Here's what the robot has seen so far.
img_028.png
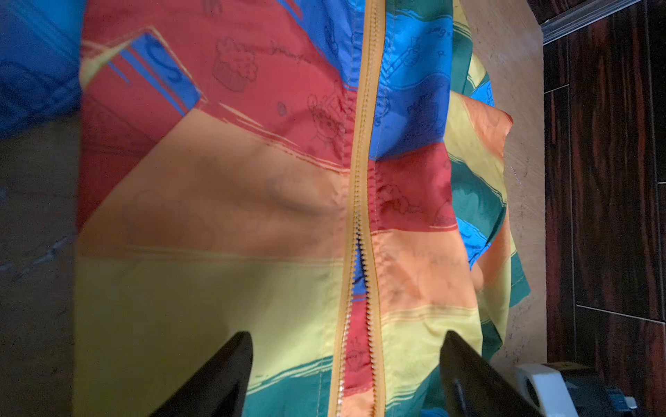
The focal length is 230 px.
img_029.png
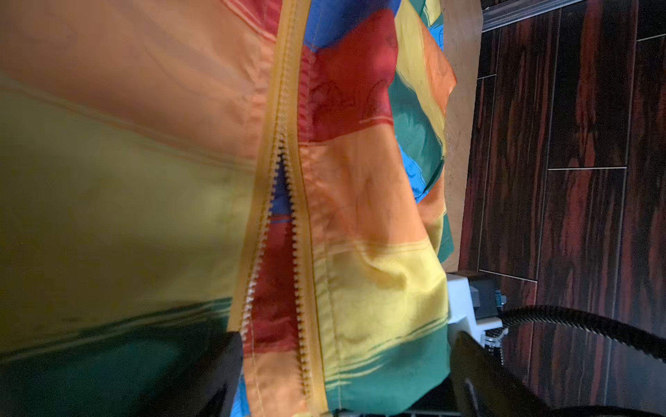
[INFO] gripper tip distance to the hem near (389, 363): 4.5cm.
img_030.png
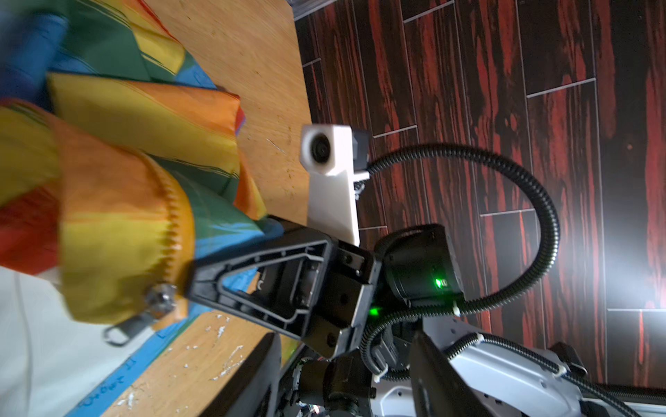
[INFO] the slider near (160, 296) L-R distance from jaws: 7.4cm to the left.
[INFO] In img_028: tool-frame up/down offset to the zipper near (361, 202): 2.2cm up.
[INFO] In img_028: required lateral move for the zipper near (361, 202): Right.
